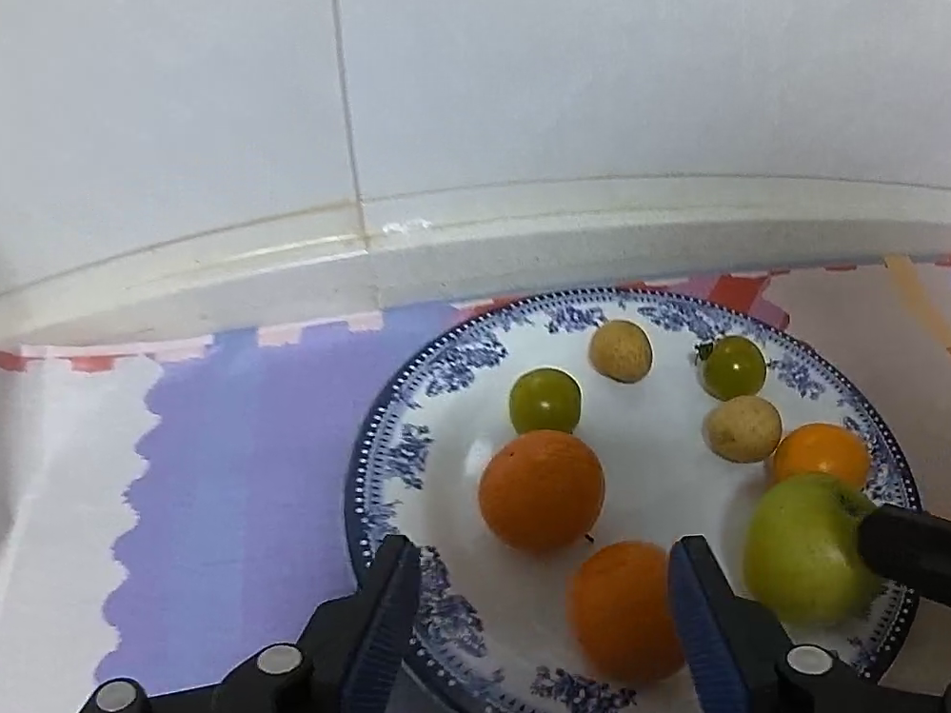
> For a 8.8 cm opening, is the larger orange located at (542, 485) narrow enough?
Yes
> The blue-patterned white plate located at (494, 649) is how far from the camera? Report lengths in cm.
16.0
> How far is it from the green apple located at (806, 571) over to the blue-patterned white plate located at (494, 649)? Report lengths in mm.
92
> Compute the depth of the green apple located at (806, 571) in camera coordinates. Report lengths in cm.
14.7
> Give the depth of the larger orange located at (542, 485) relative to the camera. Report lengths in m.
0.174
